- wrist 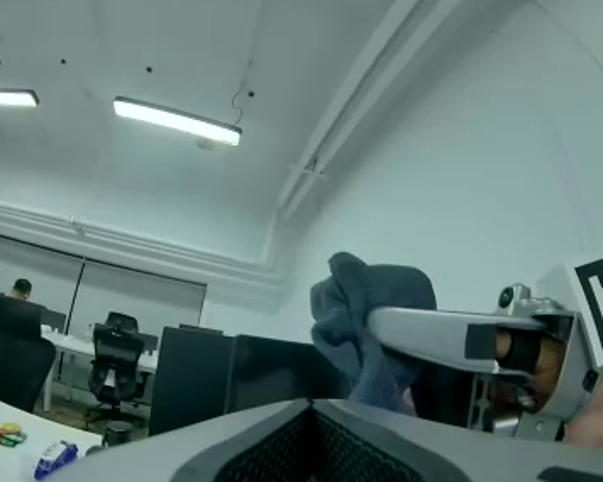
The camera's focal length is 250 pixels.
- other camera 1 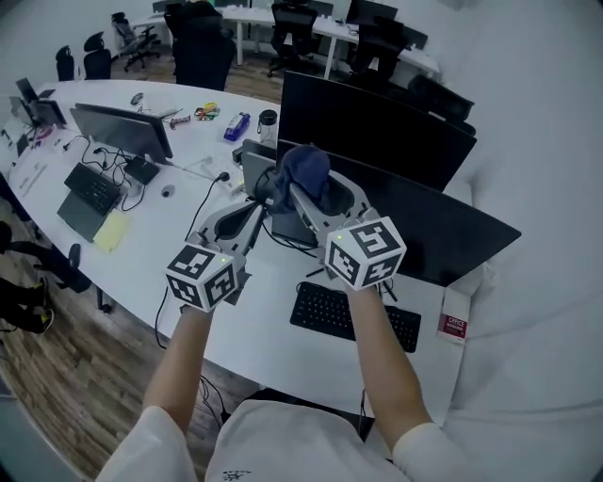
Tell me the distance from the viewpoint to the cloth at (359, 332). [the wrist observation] 0.14m.
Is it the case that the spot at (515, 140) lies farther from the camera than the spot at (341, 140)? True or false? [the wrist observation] False.
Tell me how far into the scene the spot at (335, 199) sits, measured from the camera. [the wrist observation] 2.65m.
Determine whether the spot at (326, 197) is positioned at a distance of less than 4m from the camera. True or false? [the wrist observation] True.
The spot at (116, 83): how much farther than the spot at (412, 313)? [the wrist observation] 2.09m.
